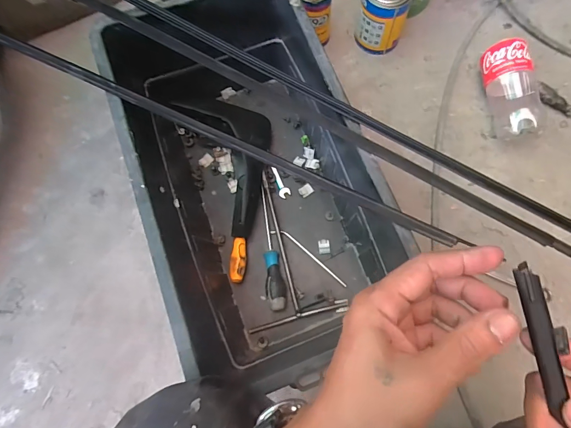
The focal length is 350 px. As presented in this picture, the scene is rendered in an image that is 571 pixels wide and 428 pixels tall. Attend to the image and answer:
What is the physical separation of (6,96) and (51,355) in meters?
0.531

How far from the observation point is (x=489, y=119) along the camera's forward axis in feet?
2.392

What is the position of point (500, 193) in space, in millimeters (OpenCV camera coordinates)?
(287, -27, 441)

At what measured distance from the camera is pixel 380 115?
768 mm

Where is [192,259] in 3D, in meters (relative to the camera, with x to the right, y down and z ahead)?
(-0.137, 0.069, 0.541)

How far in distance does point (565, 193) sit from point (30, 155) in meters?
1.137

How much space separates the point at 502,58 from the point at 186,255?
2.337 ft

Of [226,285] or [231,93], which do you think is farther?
[231,93]

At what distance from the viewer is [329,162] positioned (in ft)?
2.038

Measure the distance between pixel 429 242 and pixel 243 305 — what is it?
1.216ft

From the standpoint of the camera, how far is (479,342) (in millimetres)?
174

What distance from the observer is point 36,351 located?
2.287 feet

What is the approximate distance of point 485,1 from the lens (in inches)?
31.31

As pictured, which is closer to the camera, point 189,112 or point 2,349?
point 189,112

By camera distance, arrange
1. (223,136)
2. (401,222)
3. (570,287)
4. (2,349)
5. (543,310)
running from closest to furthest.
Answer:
(543,310)
(401,222)
(223,136)
(570,287)
(2,349)

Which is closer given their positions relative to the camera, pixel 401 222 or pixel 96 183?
pixel 401 222

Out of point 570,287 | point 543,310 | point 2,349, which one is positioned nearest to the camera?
point 543,310

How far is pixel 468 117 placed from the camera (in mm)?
739

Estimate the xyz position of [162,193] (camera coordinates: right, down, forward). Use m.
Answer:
(-0.177, -0.030, 0.532)

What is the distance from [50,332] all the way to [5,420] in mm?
163

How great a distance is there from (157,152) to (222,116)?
0.465ft

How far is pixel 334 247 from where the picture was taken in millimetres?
663

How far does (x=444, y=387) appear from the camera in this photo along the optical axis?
0.172 m
